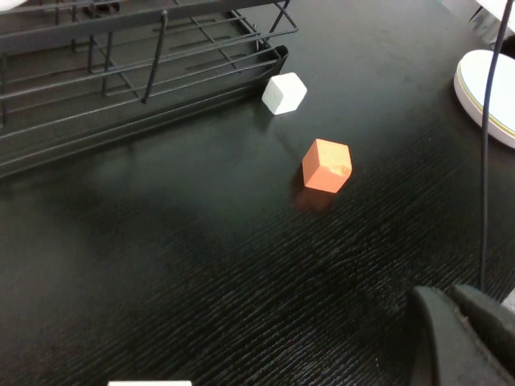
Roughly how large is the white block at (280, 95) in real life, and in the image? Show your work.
True size ≈ 4.8 cm
Endpoints: (268, 108), (298, 78)
Apparent size = √((298 - 268)² + (108 - 78)²) = 42 px
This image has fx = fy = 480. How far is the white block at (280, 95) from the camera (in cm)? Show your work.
Depth = focal length · true size / apparent size = 480 · 4.8 / 42 = 54.9 cm
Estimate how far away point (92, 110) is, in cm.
44.1
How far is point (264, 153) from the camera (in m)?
0.52
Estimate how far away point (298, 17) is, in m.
0.71
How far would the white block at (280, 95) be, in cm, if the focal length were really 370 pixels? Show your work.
Depth = focal length · true size / apparent size = 370 · 4.8 / 42 = 42.3 cm
